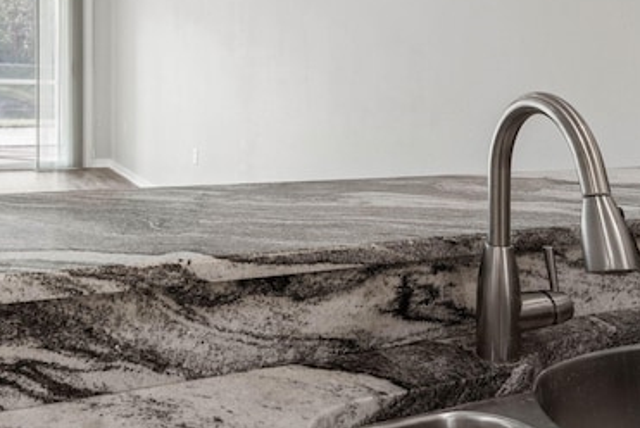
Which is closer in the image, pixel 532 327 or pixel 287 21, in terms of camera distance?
pixel 532 327

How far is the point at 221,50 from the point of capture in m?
5.19

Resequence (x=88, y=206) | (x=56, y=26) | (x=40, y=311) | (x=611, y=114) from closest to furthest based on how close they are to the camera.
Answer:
1. (x=40, y=311)
2. (x=88, y=206)
3. (x=611, y=114)
4. (x=56, y=26)

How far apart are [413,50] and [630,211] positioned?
208cm

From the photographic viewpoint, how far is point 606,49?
2.14m

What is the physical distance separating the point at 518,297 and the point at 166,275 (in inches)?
16.1

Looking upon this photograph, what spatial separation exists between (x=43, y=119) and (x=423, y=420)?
7.48 m

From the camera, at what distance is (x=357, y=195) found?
132 centimetres

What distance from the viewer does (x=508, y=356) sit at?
918 millimetres

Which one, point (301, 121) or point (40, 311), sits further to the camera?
point (301, 121)

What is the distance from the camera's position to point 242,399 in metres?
0.80

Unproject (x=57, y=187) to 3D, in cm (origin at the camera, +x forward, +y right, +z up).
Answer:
(675, -235, 24)

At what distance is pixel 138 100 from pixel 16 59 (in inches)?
60.8

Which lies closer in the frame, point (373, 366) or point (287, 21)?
point (373, 366)

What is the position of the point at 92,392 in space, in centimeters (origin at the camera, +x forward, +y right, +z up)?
(80, -24, -19)

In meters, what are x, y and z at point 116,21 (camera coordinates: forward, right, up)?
(7.66, -2.07, 1.95)

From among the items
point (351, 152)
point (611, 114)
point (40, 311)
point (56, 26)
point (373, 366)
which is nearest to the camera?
point (40, 311)

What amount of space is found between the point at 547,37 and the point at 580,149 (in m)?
1.81

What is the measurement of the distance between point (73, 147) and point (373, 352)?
7307 mm

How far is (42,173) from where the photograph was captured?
754 cm

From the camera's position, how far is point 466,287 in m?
1.03

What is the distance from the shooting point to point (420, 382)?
863 millimetres

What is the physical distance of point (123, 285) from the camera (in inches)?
30.3
